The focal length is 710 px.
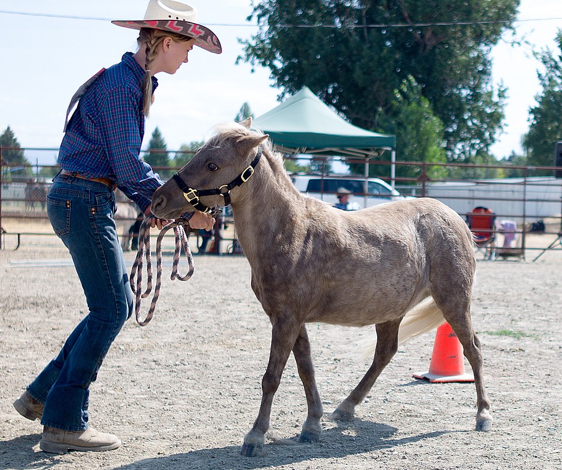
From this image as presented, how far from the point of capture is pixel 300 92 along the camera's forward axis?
54.4 feet

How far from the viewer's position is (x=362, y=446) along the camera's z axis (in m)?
3.93

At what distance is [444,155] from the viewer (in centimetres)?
2932

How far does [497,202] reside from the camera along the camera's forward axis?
27791 mm

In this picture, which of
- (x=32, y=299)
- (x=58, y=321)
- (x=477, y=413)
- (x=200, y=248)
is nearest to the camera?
(x=477, y=413)

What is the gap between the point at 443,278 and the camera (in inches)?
176

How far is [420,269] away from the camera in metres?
4.40

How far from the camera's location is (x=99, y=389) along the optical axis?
4.86 m

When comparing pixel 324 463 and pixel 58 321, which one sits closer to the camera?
pixel 324 463

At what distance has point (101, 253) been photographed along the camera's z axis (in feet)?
11.6

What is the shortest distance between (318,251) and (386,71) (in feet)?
86.0

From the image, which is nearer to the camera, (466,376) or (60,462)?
(60,462)

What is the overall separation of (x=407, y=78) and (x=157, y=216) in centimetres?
2816

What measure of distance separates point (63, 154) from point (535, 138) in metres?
38.9

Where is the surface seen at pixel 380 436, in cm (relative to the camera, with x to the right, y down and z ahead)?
(57, 115, 412)

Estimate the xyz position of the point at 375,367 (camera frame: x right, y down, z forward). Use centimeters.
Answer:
(61, 85, 465)

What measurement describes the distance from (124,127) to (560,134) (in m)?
38.5

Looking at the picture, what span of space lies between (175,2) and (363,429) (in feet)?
8.67

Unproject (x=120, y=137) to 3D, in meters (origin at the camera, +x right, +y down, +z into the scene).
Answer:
(-0.77, -0.47, 3.42)

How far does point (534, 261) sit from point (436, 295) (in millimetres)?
11929

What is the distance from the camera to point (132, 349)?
241 inches

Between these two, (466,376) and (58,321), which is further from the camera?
(58,321)

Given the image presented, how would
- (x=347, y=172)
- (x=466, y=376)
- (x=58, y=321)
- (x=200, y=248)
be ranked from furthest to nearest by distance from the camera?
(x=347, y=172), (x=200, y=248), (x=58, y=321), (x=466, y=376)
